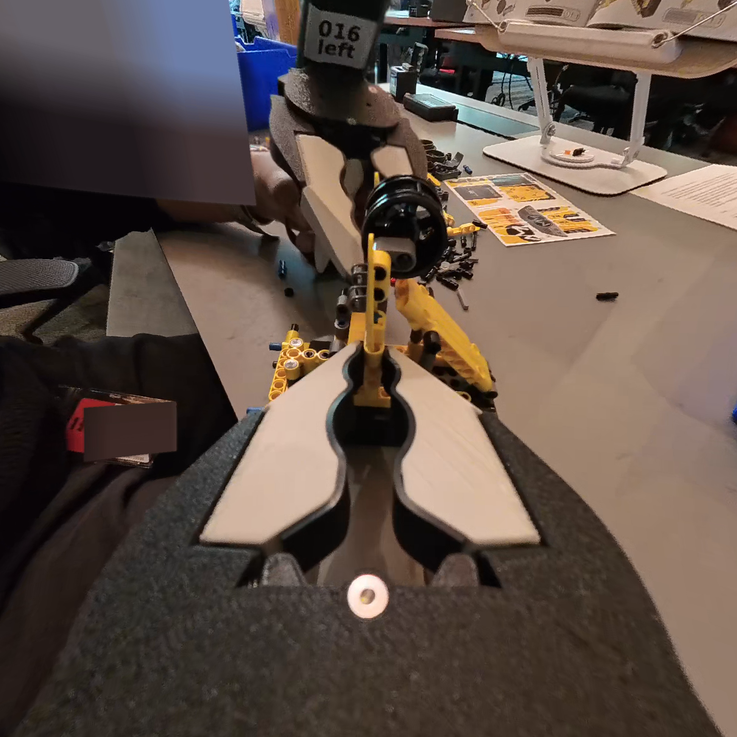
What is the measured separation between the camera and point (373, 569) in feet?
0.490

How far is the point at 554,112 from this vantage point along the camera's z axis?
2761 mm

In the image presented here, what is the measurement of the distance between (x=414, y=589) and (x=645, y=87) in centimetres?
59.0

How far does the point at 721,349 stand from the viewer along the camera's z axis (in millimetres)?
244

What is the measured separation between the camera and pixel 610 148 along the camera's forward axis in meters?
0.572

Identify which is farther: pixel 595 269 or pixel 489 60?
pixel 489 60

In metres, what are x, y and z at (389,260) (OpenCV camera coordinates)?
(0.007, -0.034, 0.112)

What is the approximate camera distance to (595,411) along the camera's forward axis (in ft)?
0.680

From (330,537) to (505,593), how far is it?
0.115 ft

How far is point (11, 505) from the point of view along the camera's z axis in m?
0.237

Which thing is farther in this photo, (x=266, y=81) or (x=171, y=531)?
(x=266, y=81)

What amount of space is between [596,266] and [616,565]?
0.341 meters

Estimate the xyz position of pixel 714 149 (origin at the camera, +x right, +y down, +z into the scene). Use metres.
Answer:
(2.840, -1.774, 2.803)

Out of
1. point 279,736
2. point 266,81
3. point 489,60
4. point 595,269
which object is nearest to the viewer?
point 279,736

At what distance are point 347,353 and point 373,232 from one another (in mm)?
44

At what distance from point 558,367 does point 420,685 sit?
0.232 metres

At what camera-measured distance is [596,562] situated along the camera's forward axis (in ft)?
0.192

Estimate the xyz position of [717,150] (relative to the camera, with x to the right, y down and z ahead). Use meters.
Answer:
(2.867, -1.769, 2.805)

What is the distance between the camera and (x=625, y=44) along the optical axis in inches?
13.73

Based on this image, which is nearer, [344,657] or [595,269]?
[344,657]

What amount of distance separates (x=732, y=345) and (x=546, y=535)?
30.2cm

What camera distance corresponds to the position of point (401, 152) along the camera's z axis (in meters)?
0.218

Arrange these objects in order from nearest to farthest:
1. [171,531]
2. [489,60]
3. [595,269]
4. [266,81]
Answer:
[171,531], [595,269], [266,81], [489,60]
